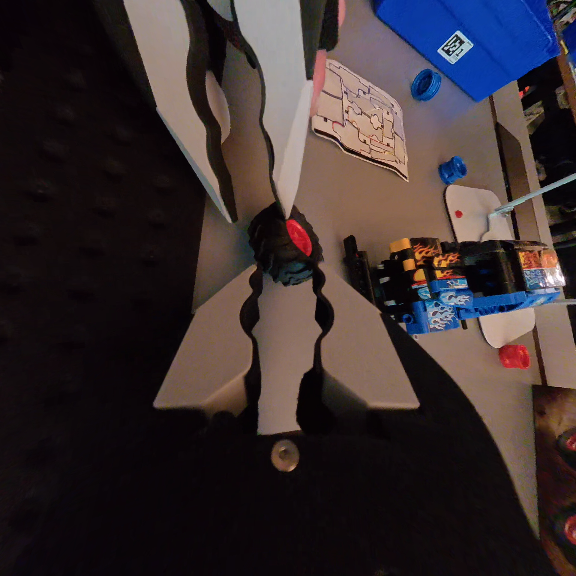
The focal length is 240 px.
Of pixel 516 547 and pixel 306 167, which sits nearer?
pixel 516 547

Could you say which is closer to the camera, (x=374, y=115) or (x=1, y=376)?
(x=1, y=376)

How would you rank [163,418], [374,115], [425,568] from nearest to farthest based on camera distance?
[425,568] → [163,418] → [374,115]

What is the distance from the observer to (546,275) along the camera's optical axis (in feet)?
0.647

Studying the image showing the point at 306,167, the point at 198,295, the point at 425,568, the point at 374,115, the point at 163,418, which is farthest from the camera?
the point at 374,115

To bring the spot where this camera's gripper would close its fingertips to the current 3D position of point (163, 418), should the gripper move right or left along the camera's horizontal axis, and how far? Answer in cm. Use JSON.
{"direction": "left", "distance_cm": 3.1}

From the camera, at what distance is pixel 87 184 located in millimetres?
121

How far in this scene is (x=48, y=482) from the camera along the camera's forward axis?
95 mm

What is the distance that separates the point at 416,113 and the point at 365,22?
0.429ft

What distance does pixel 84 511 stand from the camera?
0.044m

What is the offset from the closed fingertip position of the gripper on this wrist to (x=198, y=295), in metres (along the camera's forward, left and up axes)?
(0.002, 0.058, -0.019)

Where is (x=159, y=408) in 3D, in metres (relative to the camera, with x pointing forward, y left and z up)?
(0.062, 0.033, -0.031)

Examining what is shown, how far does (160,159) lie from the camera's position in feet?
0.461

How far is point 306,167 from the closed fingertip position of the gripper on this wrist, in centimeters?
11.8

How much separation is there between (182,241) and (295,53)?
0.102m

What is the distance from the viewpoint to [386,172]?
0.275m

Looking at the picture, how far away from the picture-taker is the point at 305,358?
0.598 feet

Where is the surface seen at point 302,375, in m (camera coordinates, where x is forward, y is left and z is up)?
(0.179, -0.011, -0.064)

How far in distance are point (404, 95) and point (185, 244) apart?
370 mm

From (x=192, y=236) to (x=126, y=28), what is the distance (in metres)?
0.090

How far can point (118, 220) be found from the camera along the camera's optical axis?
0.124 m

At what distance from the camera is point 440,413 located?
2.41 inches

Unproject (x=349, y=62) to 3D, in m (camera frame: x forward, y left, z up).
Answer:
(0.280, -0.071, 0.261)

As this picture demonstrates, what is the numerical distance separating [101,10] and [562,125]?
2266 mm

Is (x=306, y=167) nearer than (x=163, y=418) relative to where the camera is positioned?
No

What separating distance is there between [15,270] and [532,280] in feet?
1.037

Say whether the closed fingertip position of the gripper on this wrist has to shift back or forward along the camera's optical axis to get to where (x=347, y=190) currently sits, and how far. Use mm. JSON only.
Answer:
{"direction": "forward", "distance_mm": 86}
